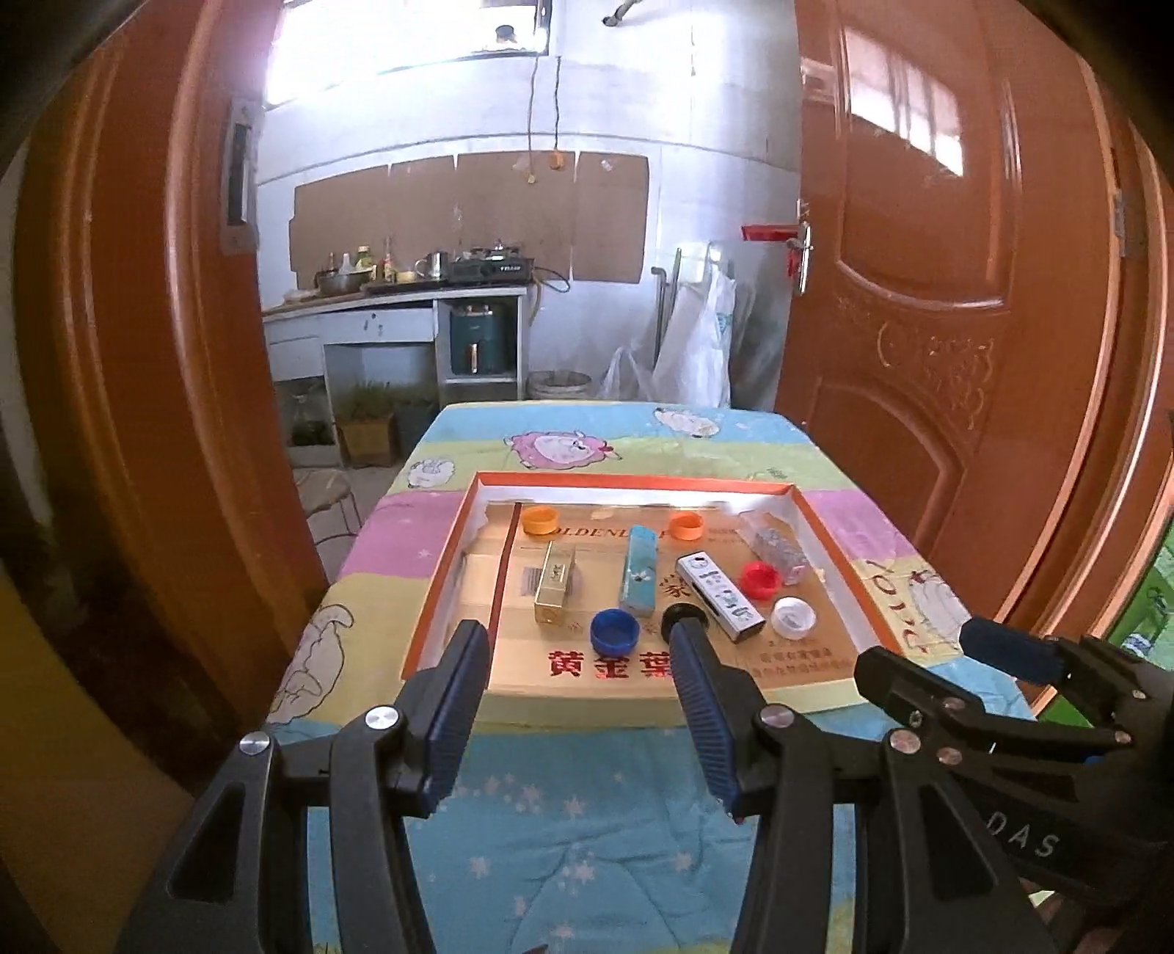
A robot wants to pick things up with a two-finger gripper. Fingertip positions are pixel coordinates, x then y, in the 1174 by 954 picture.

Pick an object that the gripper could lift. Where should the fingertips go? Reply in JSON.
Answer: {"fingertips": [[528, 587], [584, 595]]}

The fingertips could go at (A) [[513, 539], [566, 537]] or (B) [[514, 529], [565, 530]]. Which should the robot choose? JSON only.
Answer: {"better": "B", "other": "slips"}

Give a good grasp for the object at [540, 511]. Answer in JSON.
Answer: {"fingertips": [[508, 527], [570, 526]]}

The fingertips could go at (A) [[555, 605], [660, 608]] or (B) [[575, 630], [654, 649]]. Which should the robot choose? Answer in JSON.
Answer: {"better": "B", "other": "misses"}

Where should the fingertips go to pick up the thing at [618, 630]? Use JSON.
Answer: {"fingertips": [[572, 634], [654, 645]]}

